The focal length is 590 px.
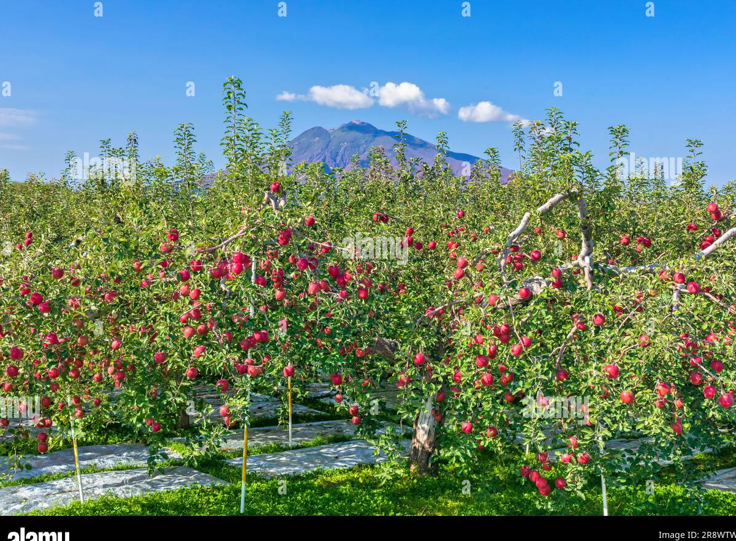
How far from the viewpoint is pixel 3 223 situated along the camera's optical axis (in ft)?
64.1

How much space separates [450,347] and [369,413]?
171cm

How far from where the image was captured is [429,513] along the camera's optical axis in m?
7.77

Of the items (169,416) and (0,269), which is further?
(169,416)

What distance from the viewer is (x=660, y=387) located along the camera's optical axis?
5.29 metres

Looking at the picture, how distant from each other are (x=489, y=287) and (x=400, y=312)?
1495 millimetres

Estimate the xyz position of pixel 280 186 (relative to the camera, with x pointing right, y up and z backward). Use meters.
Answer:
(-1.03, 0.98, -6.98)

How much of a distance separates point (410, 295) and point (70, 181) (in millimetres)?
25774

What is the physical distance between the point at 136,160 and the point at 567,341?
591 inches

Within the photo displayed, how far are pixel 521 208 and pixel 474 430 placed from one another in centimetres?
432

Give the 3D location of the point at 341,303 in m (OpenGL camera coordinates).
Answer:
(-0.28, -0.35, -6.24)

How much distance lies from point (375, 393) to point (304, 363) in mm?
8608

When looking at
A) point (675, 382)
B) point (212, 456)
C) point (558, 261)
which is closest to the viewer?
point (675, 382)

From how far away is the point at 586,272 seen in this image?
6.97 metres

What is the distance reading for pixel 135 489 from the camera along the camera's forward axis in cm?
846

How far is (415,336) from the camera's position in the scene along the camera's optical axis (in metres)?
6.93

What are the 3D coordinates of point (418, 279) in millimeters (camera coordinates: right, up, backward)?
(772, -130, -8975)

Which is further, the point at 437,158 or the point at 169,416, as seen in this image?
the point at 437,158

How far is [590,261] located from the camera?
281 inches

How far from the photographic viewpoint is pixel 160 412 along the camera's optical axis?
6.56 m

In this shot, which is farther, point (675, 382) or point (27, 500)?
point (27, 500)

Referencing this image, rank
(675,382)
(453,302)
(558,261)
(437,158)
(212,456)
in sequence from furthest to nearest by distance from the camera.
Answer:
(437,158), (212,456), (558,261), (453,302), (675,382)
